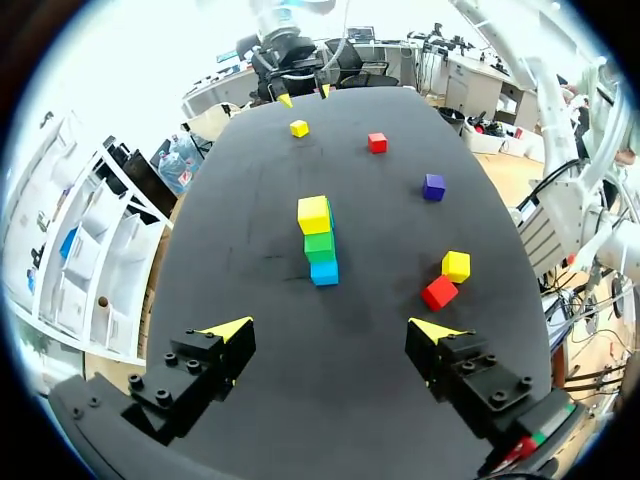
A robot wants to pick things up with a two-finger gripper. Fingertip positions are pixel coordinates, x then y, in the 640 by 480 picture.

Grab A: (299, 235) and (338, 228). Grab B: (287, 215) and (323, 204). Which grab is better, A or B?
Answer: A

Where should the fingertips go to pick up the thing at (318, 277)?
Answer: [[296, 242], [341, 236]]

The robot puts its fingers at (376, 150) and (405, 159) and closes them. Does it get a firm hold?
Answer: No

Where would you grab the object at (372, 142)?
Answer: [[365, 148], [388, 145]]

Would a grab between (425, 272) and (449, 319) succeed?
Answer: Yes

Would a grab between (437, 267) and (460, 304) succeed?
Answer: No

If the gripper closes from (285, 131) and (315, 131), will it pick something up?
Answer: Yes

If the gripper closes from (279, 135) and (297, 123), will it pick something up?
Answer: No

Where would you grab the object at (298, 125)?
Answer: [[290, 138], [309, 125]]

